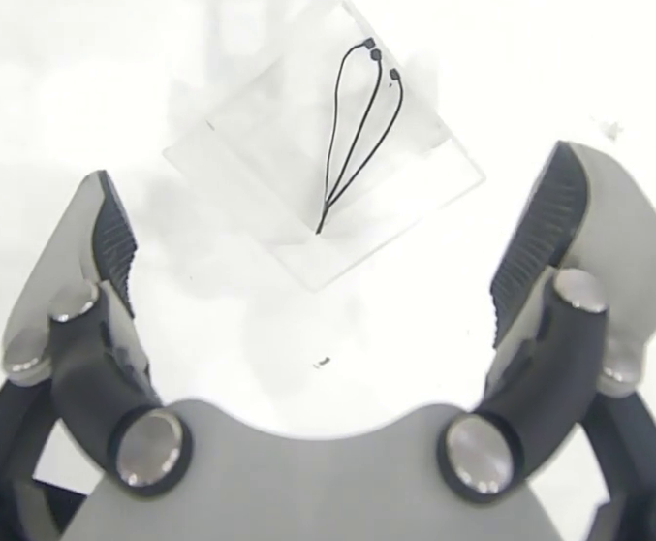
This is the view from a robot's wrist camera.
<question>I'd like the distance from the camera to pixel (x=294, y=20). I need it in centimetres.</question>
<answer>~16.3 cm</answer>
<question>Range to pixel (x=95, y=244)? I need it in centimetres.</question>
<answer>~9.8 cm</answer>
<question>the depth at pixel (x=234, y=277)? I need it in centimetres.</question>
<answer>~24.8 cm</answer>
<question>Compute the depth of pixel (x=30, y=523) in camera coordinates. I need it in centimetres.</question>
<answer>~7.7 cm</answer>
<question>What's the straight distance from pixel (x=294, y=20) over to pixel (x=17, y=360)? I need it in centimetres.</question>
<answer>~15.0 cm</answer>
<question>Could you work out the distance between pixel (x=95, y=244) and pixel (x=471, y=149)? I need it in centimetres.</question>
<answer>~17.0 cm</answer>
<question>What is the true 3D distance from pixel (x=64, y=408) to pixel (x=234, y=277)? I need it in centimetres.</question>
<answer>~17.3 cm</answer>
